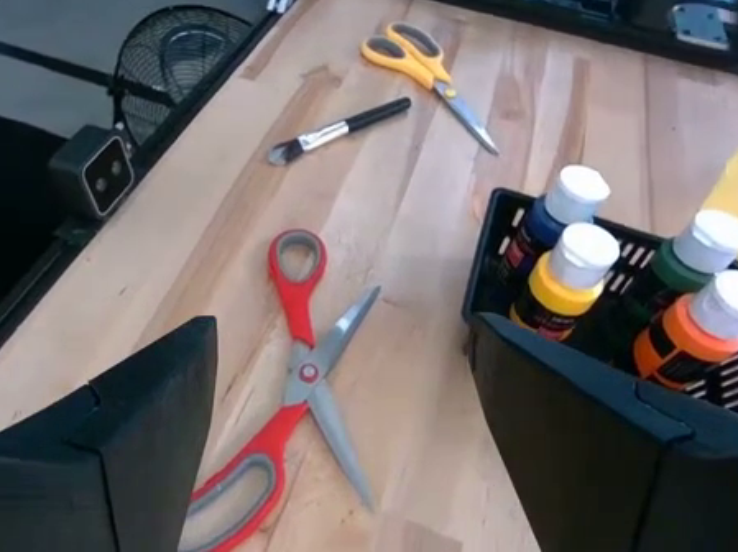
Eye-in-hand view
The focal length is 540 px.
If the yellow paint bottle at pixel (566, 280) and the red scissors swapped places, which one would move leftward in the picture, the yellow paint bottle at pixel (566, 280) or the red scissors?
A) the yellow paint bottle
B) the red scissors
A
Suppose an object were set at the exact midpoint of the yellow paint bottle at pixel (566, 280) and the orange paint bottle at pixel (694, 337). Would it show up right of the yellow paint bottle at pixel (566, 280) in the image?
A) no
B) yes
B
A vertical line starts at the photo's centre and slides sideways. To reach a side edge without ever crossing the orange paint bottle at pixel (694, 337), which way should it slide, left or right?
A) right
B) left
B
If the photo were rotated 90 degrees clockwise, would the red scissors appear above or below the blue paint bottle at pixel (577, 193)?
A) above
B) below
A
